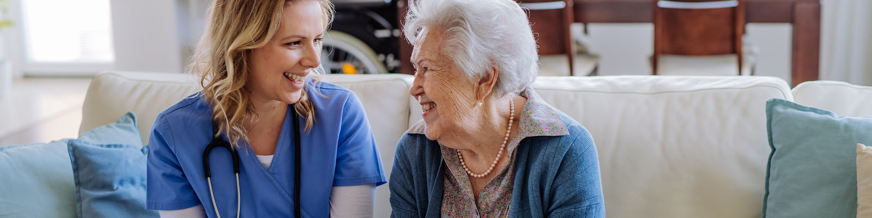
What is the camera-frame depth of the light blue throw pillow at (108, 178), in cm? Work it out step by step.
Opposite edges: (69, 140), (159, 217)
Physical size parallel to the image plane ≈ 27.4 cm
Size in pixels = √((159 - 69)² + (217 - 140)²) = 118 px
Focal length ≈ 690 px
Distance from the camera = focal length × physical size / size in pixels = 690 × 27.4 / 118 = 160.2 cm
